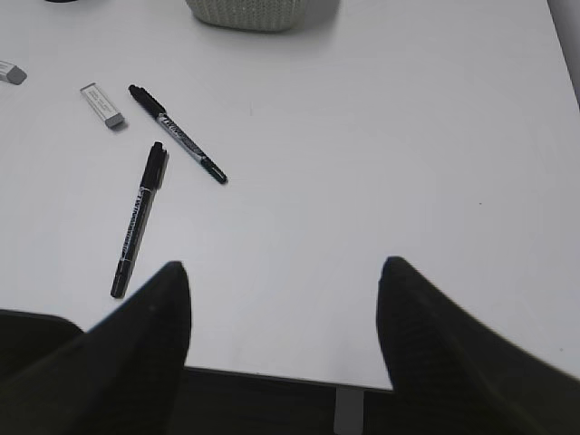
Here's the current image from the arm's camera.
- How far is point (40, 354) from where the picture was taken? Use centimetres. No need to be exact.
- 31 centimetres
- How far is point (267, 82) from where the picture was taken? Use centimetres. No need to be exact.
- 44 centimetres
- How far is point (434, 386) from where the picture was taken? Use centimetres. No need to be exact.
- 8 centimetres
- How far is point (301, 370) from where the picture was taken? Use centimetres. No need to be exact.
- 31 centimetres
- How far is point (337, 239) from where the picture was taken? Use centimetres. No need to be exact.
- 36 centimetres
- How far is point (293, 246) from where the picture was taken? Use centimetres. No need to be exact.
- 35 centimetres
